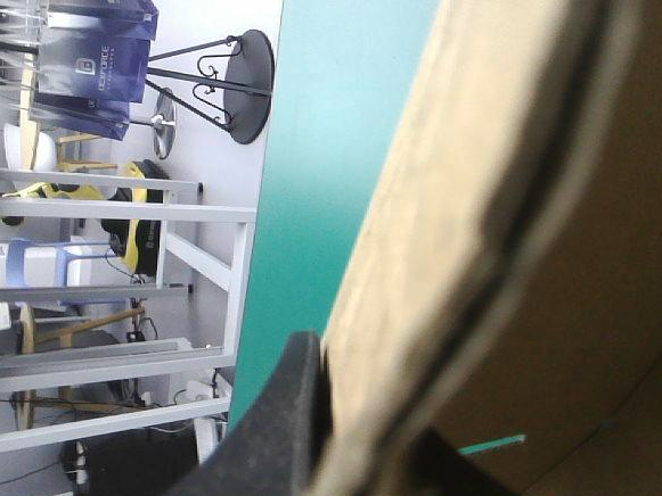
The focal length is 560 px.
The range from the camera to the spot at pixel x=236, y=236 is 1.96 metres.
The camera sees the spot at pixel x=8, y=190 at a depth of 2.70 metres.
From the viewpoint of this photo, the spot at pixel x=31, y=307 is 3.15 metres away.
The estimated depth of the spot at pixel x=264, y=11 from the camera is 2.02 metres.
